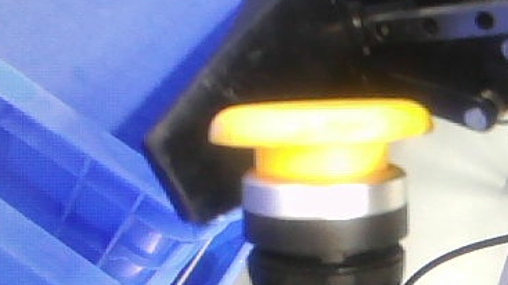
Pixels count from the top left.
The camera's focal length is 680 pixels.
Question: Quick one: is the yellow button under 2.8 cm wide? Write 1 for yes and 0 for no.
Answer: 1

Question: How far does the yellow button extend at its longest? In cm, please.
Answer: 2.8 cm

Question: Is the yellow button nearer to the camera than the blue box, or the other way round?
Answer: the yellow button

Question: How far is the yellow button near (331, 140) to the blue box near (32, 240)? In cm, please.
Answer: 19.7 cm

